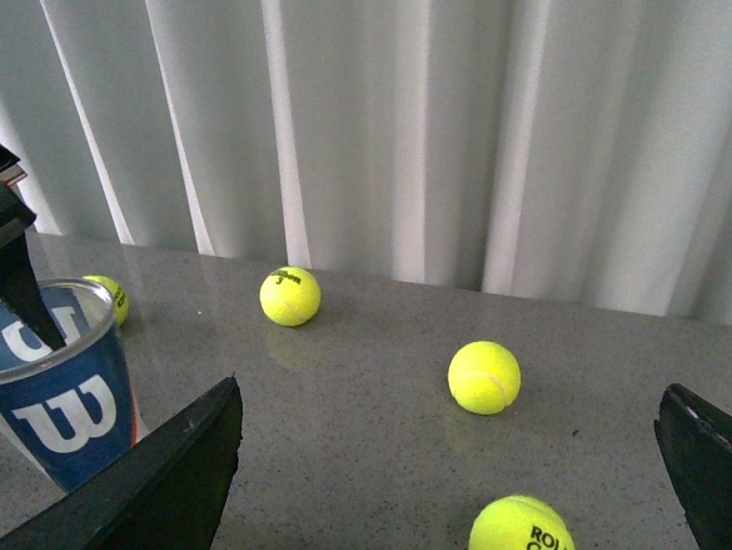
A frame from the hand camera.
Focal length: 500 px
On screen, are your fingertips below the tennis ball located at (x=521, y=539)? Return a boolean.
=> False.
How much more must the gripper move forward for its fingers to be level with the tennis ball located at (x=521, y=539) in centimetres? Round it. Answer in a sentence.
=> In the gripper's forward direction, the gap from the tips to the tennis ball located at (x=521, y=539) measures 11 centimetres.
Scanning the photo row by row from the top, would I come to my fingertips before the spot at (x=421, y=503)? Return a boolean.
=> True.
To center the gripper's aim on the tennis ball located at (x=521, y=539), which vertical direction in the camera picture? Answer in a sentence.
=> In the camera picture, the vertical way to aim at the tennis ball located at (x=521, y=539) is down.
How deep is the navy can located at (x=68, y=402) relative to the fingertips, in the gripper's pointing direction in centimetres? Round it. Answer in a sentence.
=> To be level with the navy can located at (x=68, y=402), the gripper must still advance 11 centimetres.
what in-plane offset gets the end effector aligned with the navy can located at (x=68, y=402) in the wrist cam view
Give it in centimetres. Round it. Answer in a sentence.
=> In the plane perpendicular to the gripper's axis, the tool must move to align with the navy can located at (x=68, y=402) by 17 centimetres left and 11 centimetres down.
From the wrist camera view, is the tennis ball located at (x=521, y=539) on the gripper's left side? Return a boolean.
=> false
